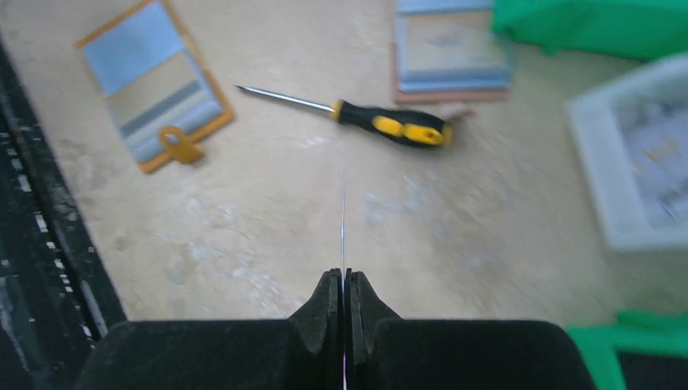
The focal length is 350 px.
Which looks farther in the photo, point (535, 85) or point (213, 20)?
point (213, 20)

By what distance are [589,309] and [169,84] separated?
0.419 m

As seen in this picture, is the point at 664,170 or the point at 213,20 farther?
the point at 213,20

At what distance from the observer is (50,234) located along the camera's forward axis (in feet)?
1.111

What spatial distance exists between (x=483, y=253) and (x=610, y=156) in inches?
4.73

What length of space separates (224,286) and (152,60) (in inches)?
8.90

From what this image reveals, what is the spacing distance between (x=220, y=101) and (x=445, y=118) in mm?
209

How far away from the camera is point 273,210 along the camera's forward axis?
322 mm

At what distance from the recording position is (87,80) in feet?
1.159

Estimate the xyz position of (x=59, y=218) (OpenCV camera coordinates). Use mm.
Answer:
(-285, 18, 341)

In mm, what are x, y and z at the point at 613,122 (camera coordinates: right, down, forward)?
(196, -58, 259)

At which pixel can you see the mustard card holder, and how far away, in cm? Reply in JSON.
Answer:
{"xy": [149, 88], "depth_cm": 32.8}

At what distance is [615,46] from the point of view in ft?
0.954

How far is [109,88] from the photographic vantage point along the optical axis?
33.9 centimetres

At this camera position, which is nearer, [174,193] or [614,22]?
[614,22]

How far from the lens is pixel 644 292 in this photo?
28.8 centimetres

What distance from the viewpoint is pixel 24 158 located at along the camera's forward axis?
35.1cm

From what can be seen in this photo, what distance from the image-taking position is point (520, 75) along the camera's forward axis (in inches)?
12.42
